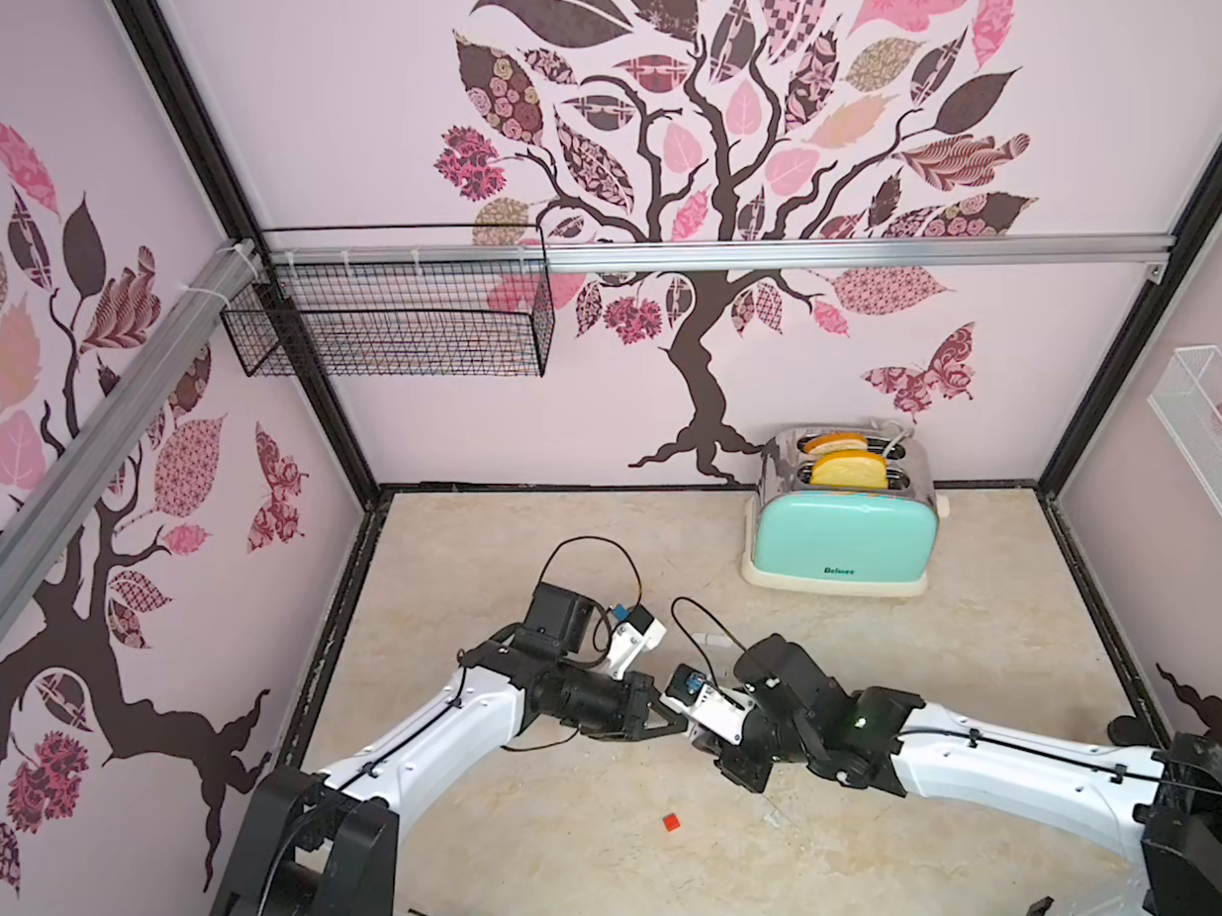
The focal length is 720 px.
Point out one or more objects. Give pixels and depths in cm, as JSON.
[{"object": "mint green toaster", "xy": [834, 514], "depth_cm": 98.3}]
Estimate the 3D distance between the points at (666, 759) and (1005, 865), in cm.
42.1
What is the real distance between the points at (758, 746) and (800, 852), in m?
0.23
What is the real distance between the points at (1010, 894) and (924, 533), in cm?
45.4
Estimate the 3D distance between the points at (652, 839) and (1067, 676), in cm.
61.5
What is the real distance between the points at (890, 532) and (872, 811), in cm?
36.8
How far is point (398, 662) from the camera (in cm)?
103.2
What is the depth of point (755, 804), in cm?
88.9
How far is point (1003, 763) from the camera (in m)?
0.52
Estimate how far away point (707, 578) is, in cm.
111.3
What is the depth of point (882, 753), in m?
0.57
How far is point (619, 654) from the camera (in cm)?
78.6
